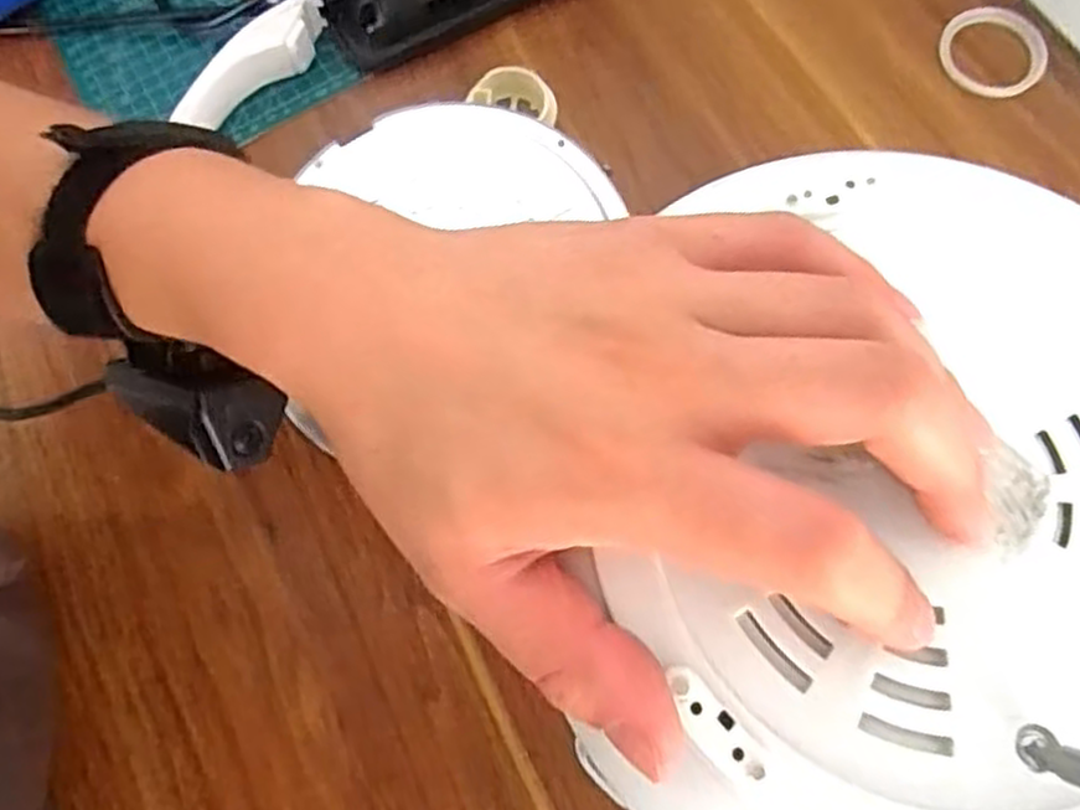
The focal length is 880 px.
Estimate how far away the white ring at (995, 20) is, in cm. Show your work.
Edge pixels: (937, 52), (1049, 52)
Physical size: about 6.0 cm
Apparent size = 1049 - 937 = 112 px
Distance from the camera = focal length * physical size / apparent size = 880 * 6.0 / 112 = 47.1 cm
